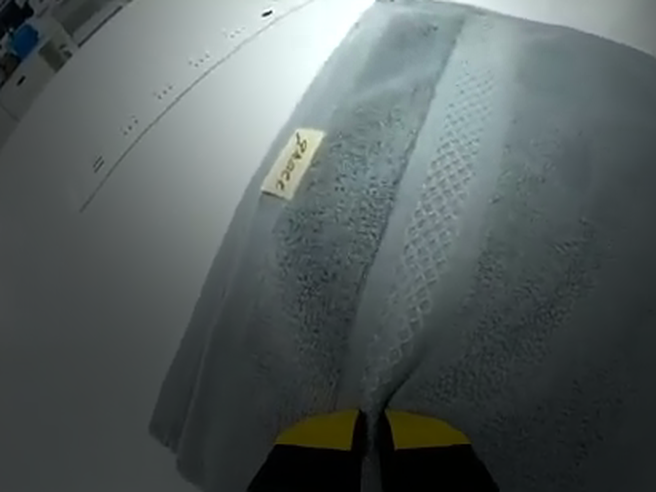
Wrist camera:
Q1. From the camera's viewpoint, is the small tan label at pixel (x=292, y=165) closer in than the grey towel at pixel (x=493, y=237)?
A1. No.

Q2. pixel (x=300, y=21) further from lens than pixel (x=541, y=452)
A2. Yes.

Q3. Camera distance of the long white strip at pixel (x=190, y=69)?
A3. Approx. 25.5 centimetres.

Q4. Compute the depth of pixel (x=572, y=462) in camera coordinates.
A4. Approx. 8.1 centimetres.

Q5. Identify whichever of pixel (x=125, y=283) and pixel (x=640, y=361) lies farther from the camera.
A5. Pixel (x=125, y=283).

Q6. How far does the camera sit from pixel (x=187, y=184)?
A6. Approx. 19.3 centimetres.

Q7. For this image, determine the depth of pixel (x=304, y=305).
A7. Approx. 13.3 centimetres.

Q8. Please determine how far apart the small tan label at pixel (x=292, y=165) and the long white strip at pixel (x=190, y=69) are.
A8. Approx. 18.4 centimetres.

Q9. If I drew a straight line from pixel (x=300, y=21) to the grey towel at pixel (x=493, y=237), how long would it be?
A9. Approx. 23.9 centimetres.

